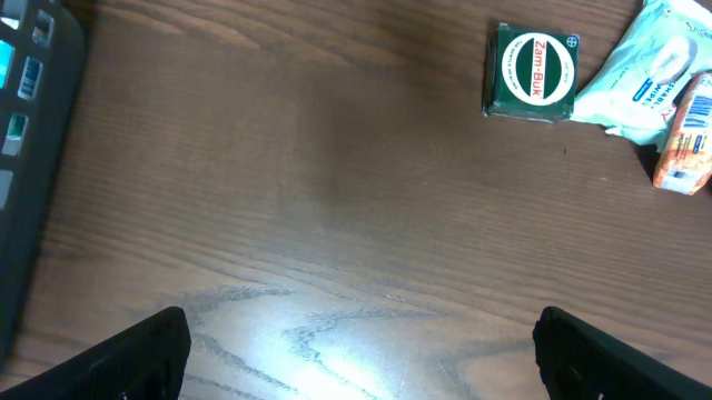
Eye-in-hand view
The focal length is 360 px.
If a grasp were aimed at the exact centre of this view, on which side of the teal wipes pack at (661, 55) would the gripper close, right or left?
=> Left.
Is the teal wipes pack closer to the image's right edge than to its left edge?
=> Yes.
